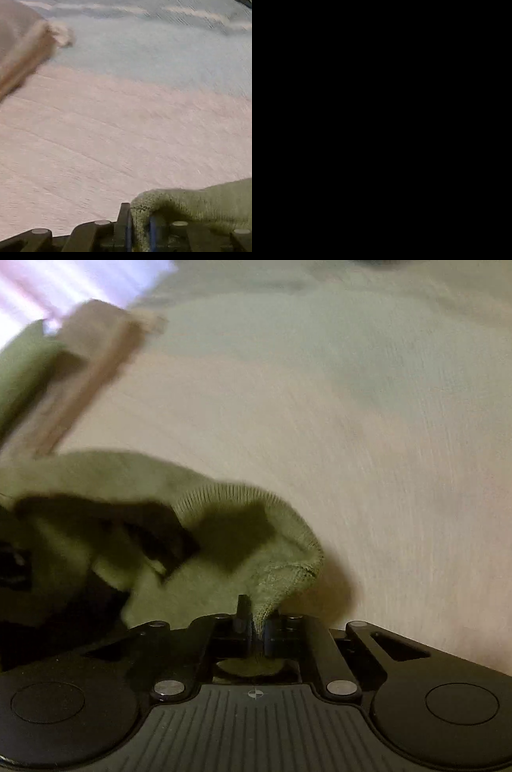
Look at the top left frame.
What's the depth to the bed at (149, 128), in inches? Roughly 14.1 in.
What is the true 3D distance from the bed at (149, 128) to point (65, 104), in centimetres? Roughly 14.2 cm.
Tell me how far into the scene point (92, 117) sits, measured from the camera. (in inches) Roughly 15.4 in.
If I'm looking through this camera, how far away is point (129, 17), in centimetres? Roughly 59.2 cm.
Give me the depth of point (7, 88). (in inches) Roughly 19.6 in.
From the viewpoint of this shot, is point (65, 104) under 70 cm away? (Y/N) Y.
